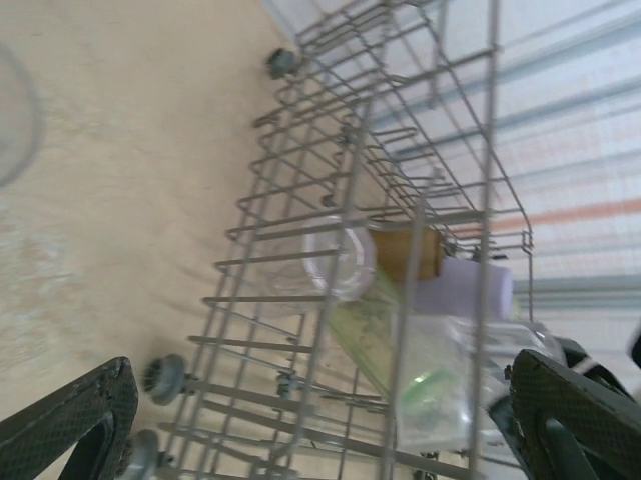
camera depth of pixel x=53, y=222 = 0.255 meters.
pixel x=156, y=372 z distance from camera = 0.280 meters.
pixel x=151, y=125 depth (from camera) = 0.319 meters.
pixel x=37, y=378–pixel x=156, y=372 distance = 0.071 meters.
